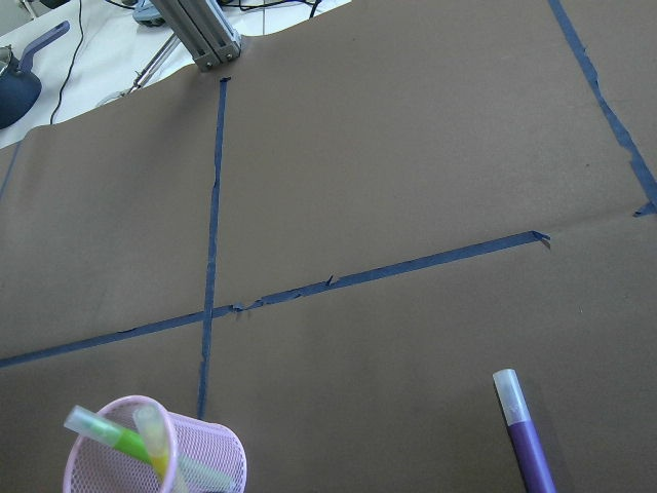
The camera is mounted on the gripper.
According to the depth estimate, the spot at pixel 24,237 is 649 millimetres from the camera.
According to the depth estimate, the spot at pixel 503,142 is 431 millimetres from the camera.
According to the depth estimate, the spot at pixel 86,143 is 701 millimetres from the camera.
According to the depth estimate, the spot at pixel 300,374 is 400 millimetres from the camera.
